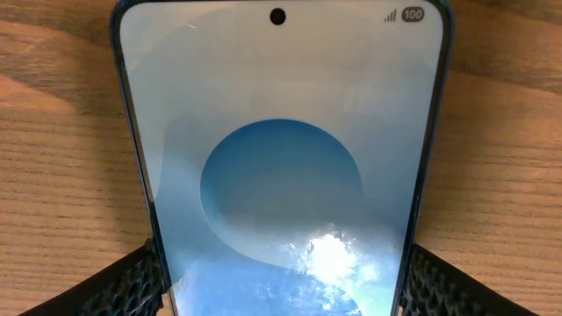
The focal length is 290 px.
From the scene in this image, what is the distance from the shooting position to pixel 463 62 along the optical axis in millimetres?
72

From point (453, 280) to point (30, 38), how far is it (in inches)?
4.79

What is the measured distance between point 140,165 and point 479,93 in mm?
94

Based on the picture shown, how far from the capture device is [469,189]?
0.282ft

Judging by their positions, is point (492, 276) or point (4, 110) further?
point (492, 276)

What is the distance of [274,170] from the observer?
0.076 metres

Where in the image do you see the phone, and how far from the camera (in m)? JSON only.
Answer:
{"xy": [281, 158], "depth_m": 0.075}

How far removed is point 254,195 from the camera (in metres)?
0.079

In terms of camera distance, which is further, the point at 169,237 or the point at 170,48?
the point at 169,237

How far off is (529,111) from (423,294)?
59 millimetres

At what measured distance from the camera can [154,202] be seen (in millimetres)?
82

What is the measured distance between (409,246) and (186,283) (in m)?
0.072

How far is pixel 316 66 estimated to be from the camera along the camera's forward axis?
6.6cm

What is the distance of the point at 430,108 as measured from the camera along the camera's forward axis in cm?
7.1

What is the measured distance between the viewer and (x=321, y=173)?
7.6 centimetres

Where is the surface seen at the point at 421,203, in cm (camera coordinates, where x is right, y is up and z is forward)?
(4.3, -1.4, 8.8)

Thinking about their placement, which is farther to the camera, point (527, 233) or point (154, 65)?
point (527, 233)

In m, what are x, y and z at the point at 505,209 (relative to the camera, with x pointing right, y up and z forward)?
(0.069, -0.016, 0.088)
